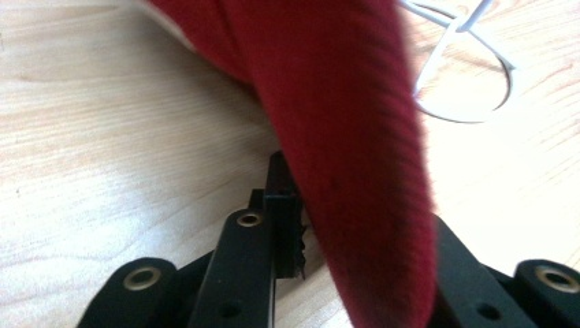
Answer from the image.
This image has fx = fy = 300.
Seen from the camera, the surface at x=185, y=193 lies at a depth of 0.136 m.
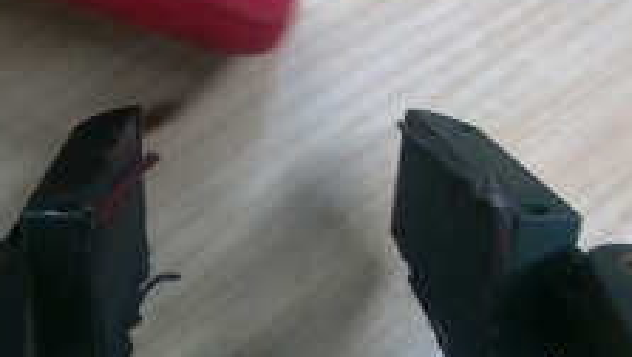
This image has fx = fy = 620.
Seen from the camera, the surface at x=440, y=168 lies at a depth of 0.088 m.
